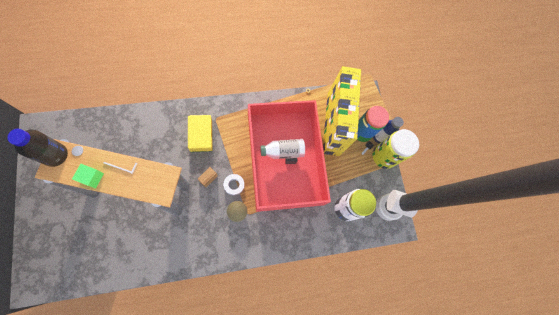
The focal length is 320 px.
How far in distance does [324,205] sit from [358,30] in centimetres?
146.6

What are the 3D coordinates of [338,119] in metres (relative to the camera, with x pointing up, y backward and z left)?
(0.098, -0.839, -0.153)

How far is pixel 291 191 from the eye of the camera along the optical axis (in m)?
0.939

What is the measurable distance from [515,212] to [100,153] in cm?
204.8

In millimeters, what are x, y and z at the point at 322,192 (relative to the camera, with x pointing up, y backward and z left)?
(-101, -926, -125)

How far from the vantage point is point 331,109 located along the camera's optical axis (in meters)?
0.939

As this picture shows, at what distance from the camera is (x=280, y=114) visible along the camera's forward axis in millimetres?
1000

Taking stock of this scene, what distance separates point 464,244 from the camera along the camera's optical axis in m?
1.714

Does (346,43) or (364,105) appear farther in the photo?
(346,43)

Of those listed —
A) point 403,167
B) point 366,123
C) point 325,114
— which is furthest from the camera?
point 403,167

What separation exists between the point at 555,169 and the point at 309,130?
0.648 meters

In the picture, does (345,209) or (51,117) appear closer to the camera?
(345,209)

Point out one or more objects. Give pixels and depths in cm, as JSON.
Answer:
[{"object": "coin", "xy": [77, 151], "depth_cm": 70.3}, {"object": "sponge", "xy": [200, 133], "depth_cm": 92.2}, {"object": "jar", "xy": [355, 205], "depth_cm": 80.2}, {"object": "box", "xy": [342, 112], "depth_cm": 84.2}]

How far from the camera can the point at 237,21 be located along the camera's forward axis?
1.938m

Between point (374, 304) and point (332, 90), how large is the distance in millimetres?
1156

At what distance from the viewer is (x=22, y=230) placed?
0.844 m

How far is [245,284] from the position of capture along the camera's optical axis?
1.550 meters

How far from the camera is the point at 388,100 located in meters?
1.899
